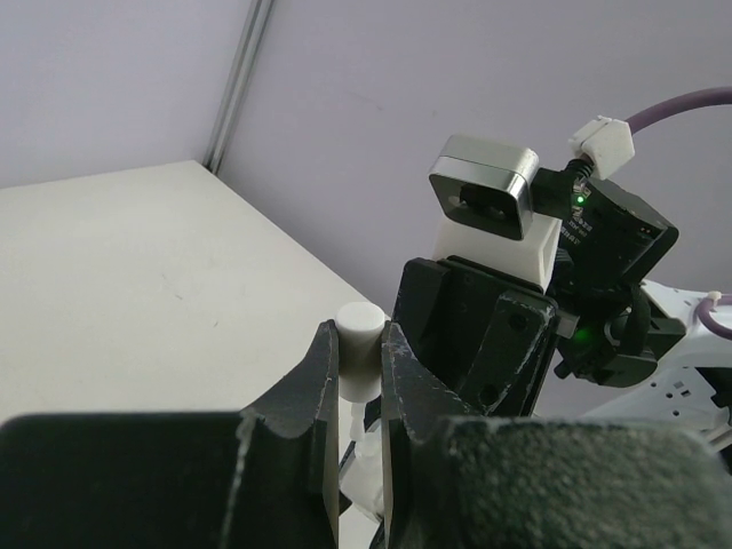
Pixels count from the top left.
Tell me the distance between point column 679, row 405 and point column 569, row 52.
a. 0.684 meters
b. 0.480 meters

b. 0.480 meters

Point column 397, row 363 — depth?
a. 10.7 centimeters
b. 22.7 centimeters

a. 10.7 centimeters

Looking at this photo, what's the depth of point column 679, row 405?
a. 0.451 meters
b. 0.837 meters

a. 0.451 meters

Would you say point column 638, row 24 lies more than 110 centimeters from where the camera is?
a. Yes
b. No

b. No

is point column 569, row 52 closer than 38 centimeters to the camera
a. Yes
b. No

b. No

